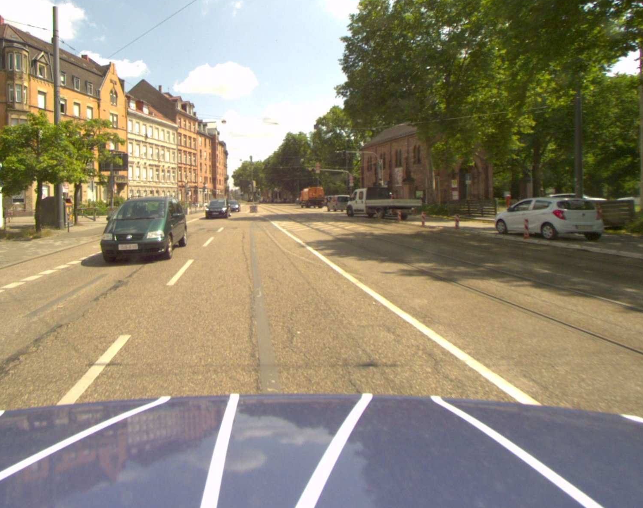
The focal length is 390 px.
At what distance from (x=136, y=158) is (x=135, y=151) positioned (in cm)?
115

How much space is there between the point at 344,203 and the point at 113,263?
110 ft

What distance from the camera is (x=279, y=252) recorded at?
40.0 ft

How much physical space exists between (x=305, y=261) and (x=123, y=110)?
51.1m

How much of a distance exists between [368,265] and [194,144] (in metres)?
71.0

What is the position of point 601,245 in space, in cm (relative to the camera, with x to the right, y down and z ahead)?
(882, -46, 1534)

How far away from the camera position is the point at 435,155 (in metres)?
42.0

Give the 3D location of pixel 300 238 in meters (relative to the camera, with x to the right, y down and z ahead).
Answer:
(-1.03, -0.65, 16.36)

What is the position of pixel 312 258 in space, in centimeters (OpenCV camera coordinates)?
(-37, 11, 1099)

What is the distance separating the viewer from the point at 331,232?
19.3 m

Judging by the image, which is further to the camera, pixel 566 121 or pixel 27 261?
pixel 566 121

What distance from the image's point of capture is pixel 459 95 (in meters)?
30.0

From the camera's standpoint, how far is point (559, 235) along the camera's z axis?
14.9m

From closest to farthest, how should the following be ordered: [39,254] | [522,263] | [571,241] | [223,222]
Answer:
[522,263] → [39,254] → [571,241] → [223,222]

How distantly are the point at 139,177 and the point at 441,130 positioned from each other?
43.4 meters

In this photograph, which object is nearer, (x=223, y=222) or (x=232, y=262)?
(x=232, y=262)

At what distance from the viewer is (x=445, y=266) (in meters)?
10.2

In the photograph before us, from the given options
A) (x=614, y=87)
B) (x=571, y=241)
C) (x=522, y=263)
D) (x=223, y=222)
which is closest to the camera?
(x=522, y=263)

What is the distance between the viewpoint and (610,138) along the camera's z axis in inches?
2512

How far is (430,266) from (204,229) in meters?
14.3

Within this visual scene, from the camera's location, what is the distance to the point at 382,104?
31229mm

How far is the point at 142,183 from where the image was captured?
5482cm

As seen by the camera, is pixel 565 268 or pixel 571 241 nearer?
pixel 565 268
